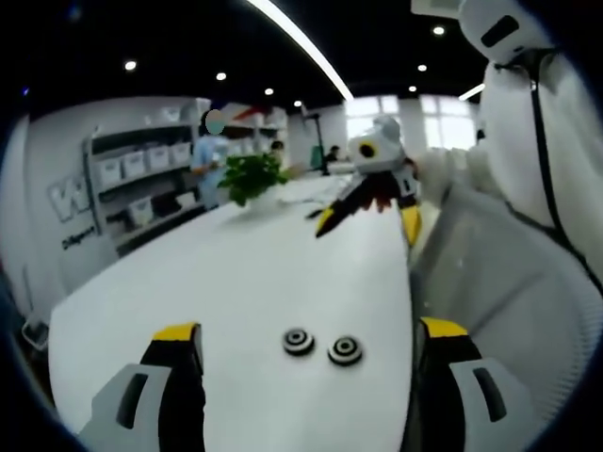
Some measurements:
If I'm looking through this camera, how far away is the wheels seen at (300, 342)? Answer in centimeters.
23.5
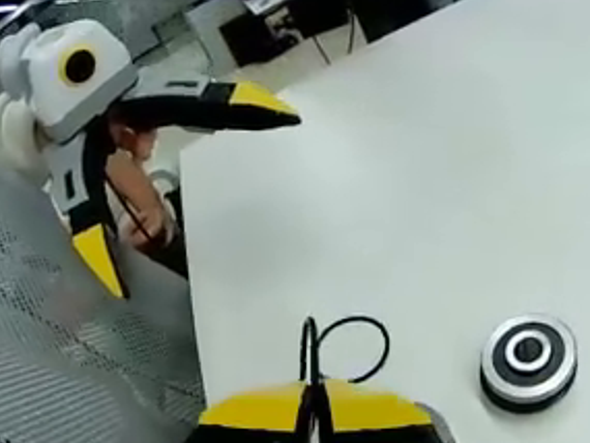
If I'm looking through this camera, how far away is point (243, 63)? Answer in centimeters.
363.6
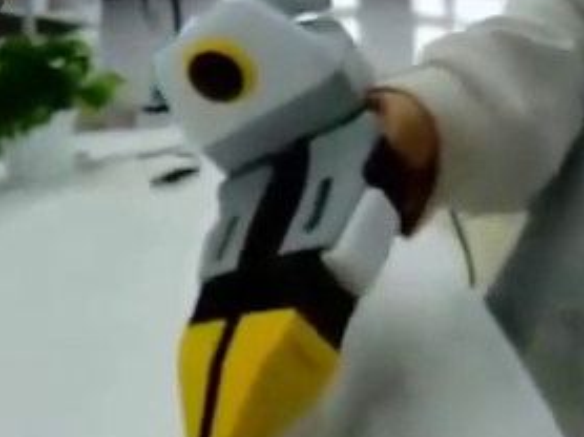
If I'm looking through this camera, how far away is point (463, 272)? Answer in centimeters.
34.9
